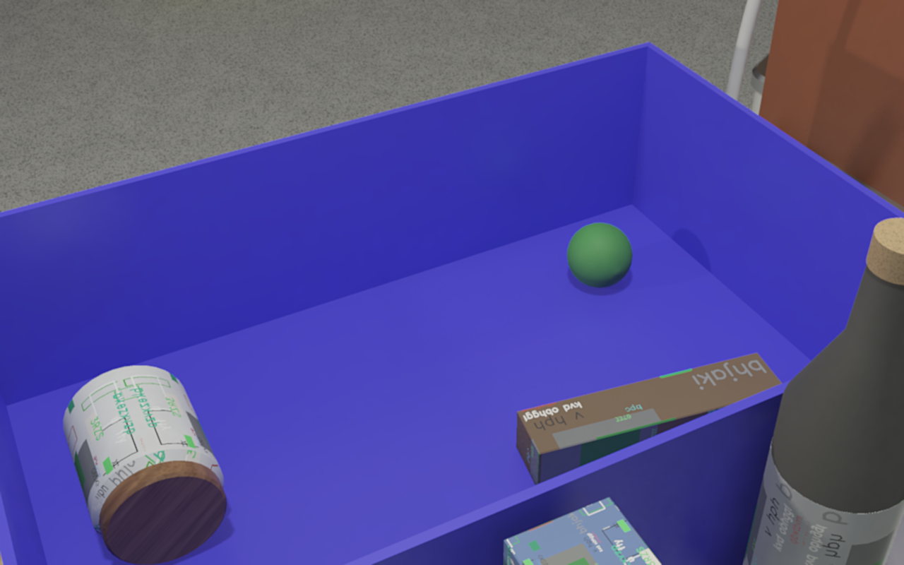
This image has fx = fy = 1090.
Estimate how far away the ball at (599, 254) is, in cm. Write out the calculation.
Physical span ≈ 5.5 cm
Opposite edges: (576, 278), (622, 232)
Apparent span = √((622 - 576)² + (278 - 232)²) = 65 px
Depth = focal length × physical span / apparent span = 1090 × 5.5 / 65 = 92.2 cm
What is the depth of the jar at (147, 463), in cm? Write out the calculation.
Physical span ≈ 8.5 cm
Opposite edges: (81, 485), (208, 443)
Apparent span = √((208 - 81)² + (485 - 443)²) = 134 px
Depth = focal length × physical span / apparent span = 1090 × 8.5 / 134 = 69.1 cm
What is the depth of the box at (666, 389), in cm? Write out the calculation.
Physical span ≈ 20.0 cm
Opposite edges: (518, 451), (757, 353)
Apparent span = √((757 - 518)² + (451 - 353)²) = 258 px
Depth = focal length × physical span / apparent span = 1090 × 20.0 / 258 = 84.5 cm
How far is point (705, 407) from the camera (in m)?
0.783
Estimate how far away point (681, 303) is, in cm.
93.6
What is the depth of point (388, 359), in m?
0.887
